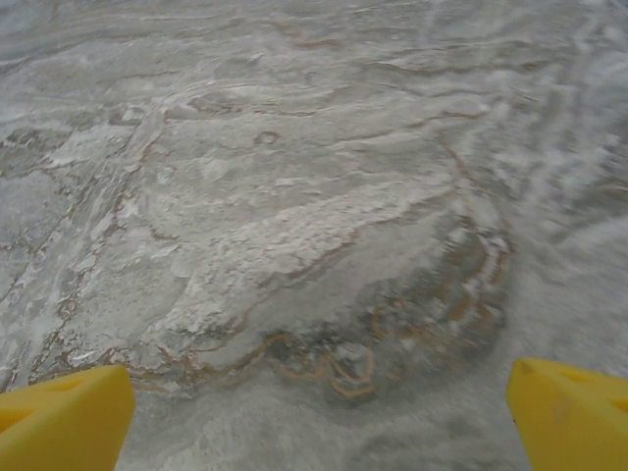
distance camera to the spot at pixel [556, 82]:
0.218 m
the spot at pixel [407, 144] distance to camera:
0.209 m
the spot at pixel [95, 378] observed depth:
0.082 m
